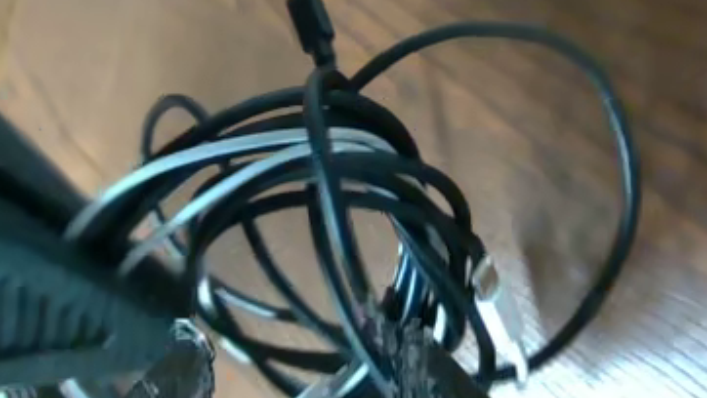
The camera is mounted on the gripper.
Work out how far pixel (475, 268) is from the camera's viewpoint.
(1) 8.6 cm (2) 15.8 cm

(2) 15.8 cm

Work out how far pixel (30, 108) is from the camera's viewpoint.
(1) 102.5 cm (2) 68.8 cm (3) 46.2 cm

(2) 68.8 cm

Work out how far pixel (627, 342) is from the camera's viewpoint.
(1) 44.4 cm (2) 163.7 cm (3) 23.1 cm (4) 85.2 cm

(3) 23.1 cm

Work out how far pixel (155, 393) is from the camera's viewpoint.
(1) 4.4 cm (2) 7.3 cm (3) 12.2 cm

(2) 7.3 cm

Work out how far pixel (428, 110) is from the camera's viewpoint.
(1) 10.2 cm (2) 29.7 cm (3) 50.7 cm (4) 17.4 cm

(2) 29.7 cm

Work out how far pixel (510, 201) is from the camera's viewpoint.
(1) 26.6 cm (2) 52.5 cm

(1) 26.6 cm

